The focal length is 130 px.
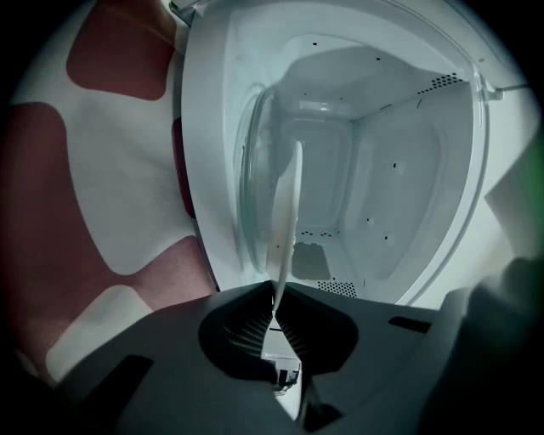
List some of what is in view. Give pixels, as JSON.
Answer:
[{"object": "thin white plate", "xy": [287, 212]}]

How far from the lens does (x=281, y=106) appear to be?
19.5cm

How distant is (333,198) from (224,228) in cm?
29.2

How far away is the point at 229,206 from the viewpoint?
0.254ft

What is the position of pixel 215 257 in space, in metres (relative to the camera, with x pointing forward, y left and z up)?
(0.096, 0.046, -0.033)

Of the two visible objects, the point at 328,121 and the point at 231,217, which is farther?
the point at 328,121

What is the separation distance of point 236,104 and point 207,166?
44mm

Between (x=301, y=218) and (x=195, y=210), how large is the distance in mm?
287

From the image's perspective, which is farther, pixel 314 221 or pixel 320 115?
pixel 314 221

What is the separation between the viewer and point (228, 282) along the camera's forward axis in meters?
0.109

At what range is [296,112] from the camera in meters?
0.222

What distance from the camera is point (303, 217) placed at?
13.10 inches

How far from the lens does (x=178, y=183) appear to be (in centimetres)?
7.6

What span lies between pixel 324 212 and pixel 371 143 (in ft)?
0.632

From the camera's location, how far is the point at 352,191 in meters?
0.266

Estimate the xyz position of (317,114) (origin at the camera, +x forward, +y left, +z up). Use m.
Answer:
(0.220, -0.095, 0.217)

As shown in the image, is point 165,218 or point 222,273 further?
point 222,273

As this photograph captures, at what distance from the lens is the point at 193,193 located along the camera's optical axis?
2.90 inches
